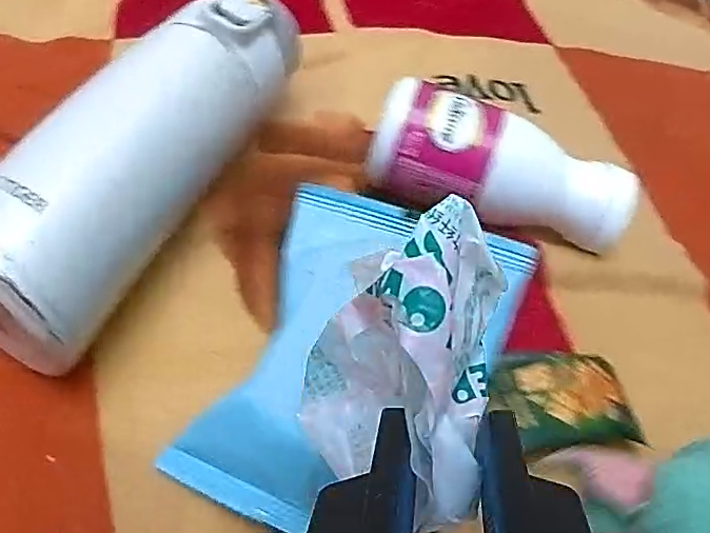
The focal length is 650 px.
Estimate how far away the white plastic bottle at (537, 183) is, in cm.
26.2
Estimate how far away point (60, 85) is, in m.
0.264
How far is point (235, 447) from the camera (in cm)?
17.9
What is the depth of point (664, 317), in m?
0.276
